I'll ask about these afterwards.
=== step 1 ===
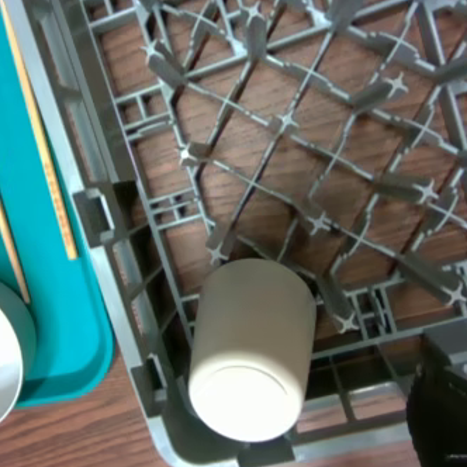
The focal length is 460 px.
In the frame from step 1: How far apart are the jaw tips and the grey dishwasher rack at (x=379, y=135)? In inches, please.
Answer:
Estimated at 9.9 inches.
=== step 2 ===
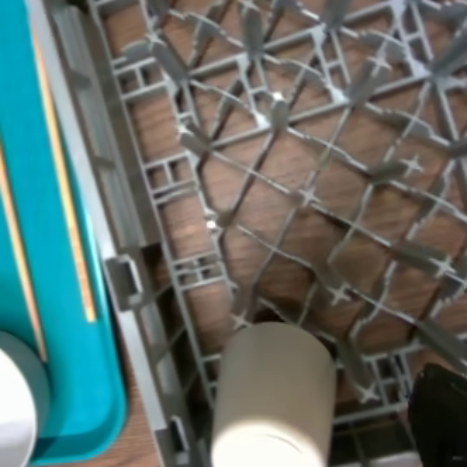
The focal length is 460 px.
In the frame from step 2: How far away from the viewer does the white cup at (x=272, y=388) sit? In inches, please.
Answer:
The camera is 9.2 inches from the white cup at (x=272, y=388).
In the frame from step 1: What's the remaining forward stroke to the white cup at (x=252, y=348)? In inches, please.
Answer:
3.9 inches more.
